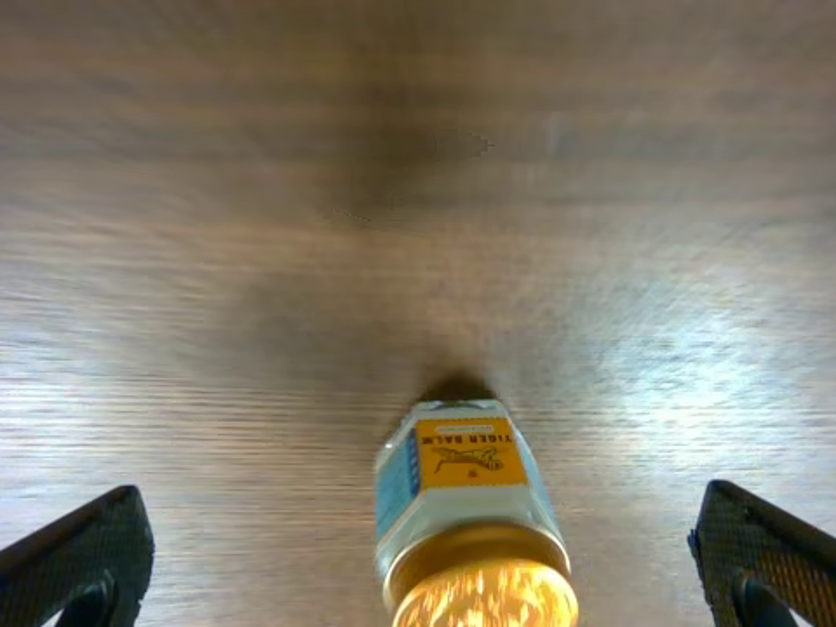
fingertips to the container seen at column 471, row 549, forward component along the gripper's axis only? It's 7 millimeters.
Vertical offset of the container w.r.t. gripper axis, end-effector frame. Estimate: 16 millimeters down.
